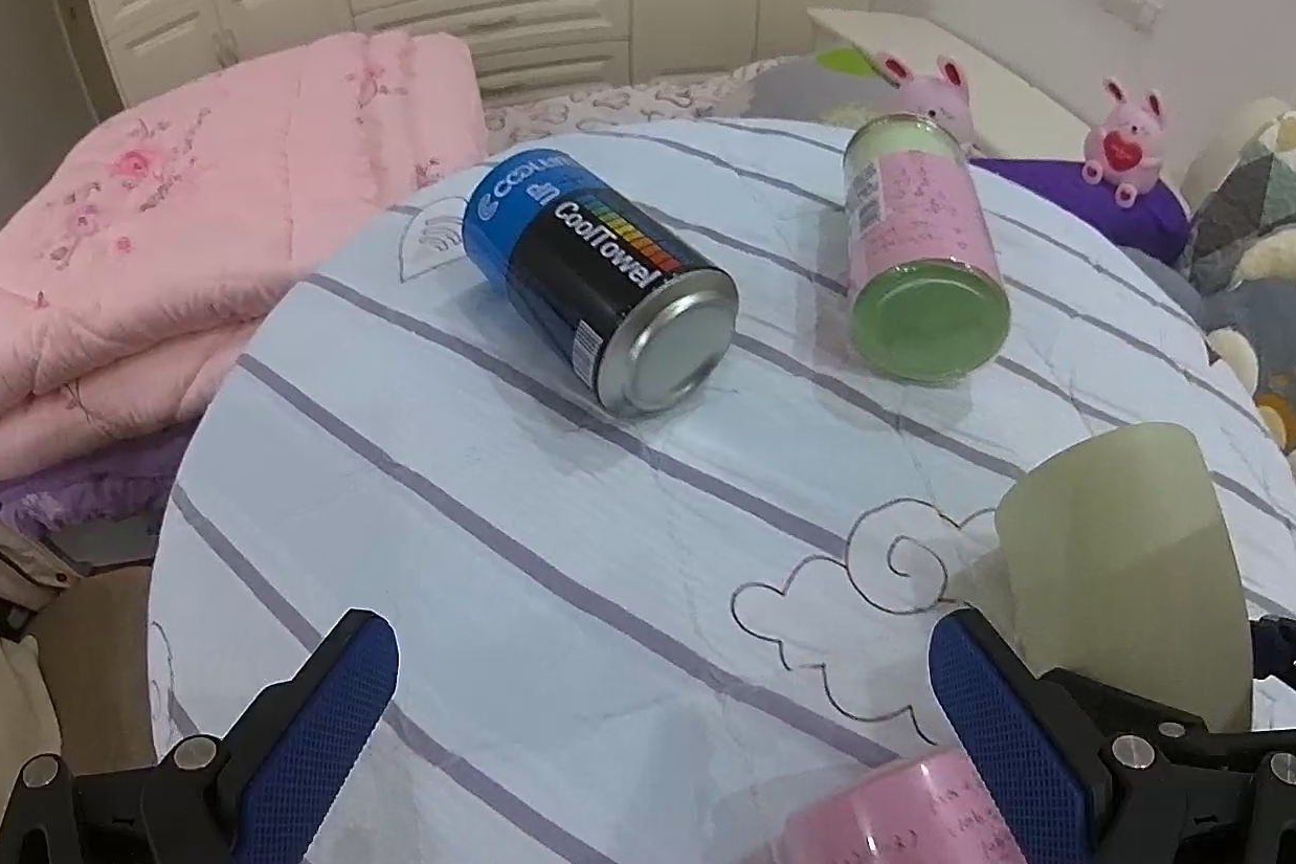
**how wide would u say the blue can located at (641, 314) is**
approximately 58 millimeters

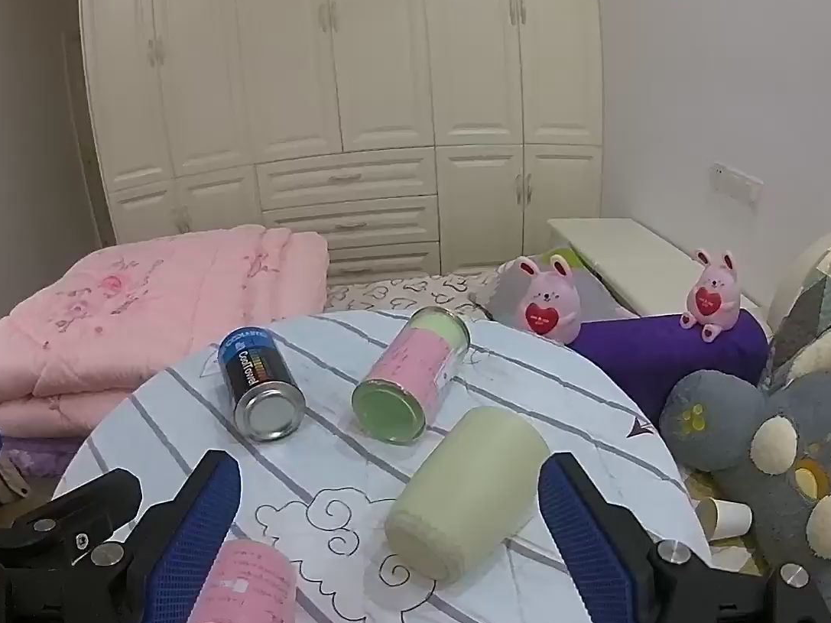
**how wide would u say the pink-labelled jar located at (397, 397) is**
approximately 64 millimeters

